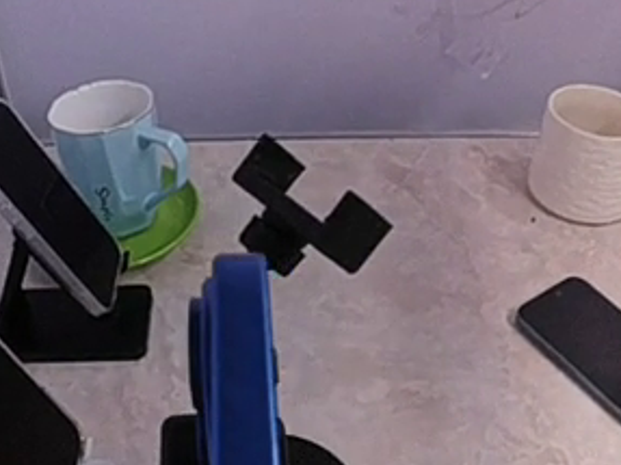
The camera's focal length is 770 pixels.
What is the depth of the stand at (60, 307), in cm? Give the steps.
Real span: about 10.8 cm
Endpoints: (2, 294), (148, 328)
Span in pixels = sqrt((148 - 2)^2 + (328 - 294)^2) = 150 px
Depth = focal length * real span / span in pixels = 770 * 10.8 / 150 = 55.4 cm
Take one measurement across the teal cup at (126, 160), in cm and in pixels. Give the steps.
Real span: about 11.7 cm
Endpoints: (79, 88), (157, 207)
Span in pixels = sqrt((157 - 79)^2 + (207 - 88)^2) = 142 px
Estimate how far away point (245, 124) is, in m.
0.831
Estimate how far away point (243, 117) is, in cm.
82.6
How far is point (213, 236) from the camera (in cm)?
63.3
